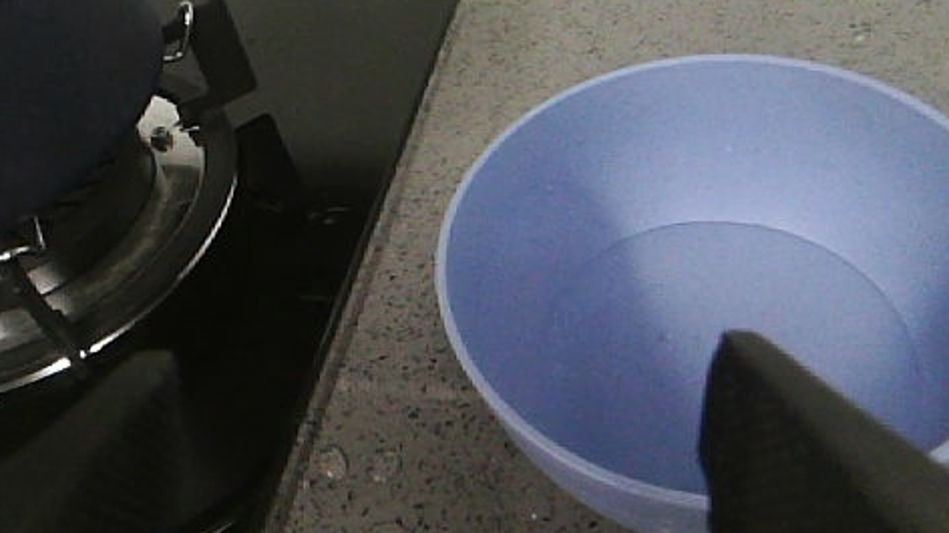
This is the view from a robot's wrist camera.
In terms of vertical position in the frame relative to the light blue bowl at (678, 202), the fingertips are further down.
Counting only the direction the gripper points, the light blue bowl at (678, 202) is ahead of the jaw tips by 8 in.
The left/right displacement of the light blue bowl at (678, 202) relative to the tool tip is 3 in right.
